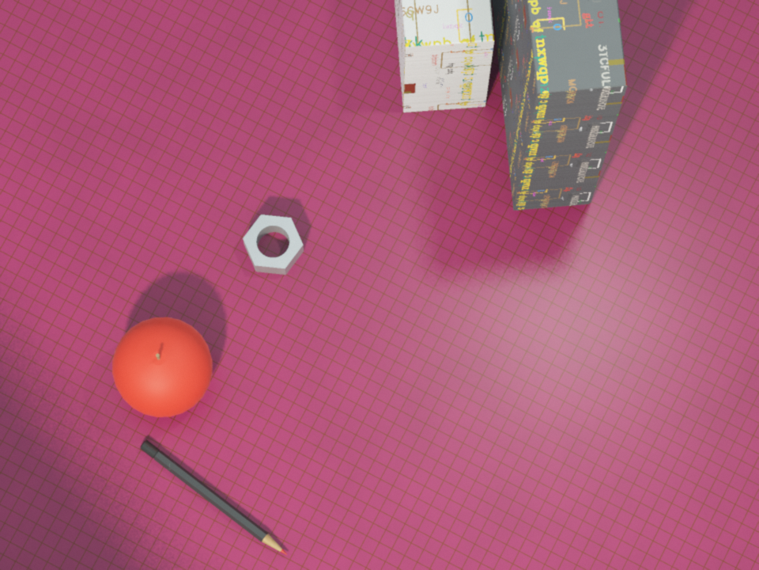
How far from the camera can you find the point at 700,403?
194.3 centimetres

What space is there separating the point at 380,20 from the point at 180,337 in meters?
0.300

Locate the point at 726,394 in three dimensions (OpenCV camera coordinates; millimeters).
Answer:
(254, 80, 1944)

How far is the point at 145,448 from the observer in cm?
192.7

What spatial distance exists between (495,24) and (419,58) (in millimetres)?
151

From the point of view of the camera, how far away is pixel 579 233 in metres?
1.971

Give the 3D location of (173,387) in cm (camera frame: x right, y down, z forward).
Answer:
(-14.6, 7.3, 188.4)

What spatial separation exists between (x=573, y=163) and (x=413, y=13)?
0.153 m

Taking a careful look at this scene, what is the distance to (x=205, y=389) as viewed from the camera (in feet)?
6.255

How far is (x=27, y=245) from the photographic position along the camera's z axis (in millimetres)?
1969

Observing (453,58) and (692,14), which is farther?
(692,14)

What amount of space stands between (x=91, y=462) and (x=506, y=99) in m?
0.403

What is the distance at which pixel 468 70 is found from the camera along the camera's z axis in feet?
6.236

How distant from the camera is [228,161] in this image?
6.506 ft

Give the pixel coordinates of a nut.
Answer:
(267,227)

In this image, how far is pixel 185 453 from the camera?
1.934 meters
